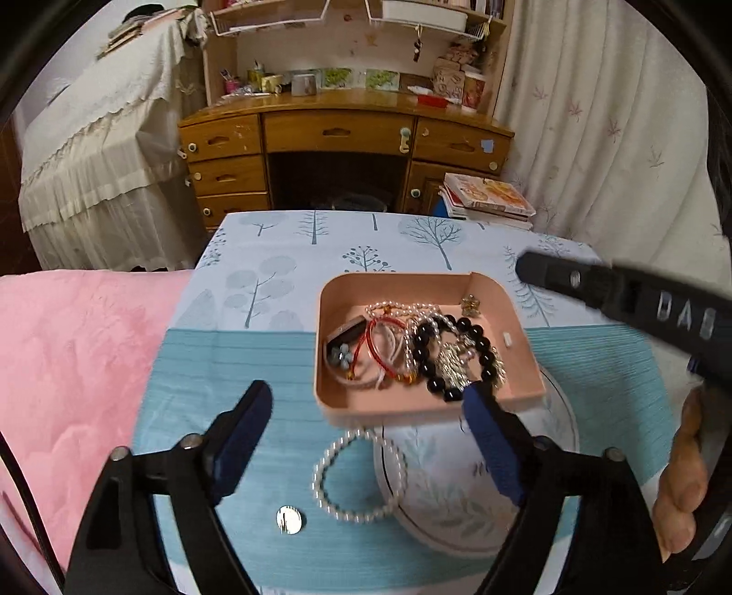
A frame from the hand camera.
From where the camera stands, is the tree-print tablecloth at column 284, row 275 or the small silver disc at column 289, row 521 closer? small silver disc
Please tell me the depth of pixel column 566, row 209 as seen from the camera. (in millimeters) 582
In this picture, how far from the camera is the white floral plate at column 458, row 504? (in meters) 0.170
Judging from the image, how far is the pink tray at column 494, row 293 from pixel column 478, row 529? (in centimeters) 21.6
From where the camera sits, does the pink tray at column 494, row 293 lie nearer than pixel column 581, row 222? yes
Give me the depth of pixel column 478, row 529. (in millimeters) 154
